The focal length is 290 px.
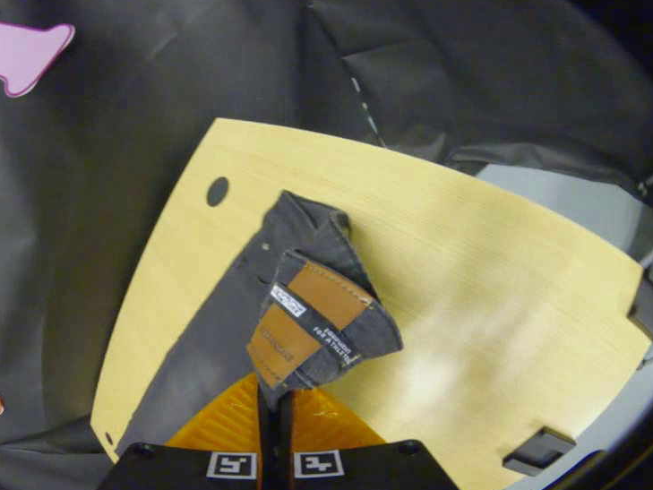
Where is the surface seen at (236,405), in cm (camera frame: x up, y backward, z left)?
(-7.3, -9.4, 3.3)

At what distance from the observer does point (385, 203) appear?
301 millimetres

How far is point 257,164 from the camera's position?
0.41 m

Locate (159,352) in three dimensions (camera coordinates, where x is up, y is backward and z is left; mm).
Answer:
(-214, -401, 280)

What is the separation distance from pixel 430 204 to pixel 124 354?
63.6 centimetres

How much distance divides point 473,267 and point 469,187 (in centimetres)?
9.0

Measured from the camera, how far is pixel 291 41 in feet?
1.66

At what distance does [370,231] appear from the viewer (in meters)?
0.30

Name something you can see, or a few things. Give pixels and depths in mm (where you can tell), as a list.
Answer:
- black cloth wall (100, 147): 345 mm
- waist (324, 326)

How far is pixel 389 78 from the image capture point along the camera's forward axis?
0.70 meters

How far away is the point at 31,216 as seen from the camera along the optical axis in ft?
0.89

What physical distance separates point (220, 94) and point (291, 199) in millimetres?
369

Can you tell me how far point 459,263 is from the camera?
0.816 ft

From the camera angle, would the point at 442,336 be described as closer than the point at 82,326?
Yes

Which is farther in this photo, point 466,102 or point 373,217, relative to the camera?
point 466,102

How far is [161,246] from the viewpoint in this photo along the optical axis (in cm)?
47.5

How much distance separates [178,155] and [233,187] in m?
0.18

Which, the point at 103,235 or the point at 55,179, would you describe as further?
the point at 103,235
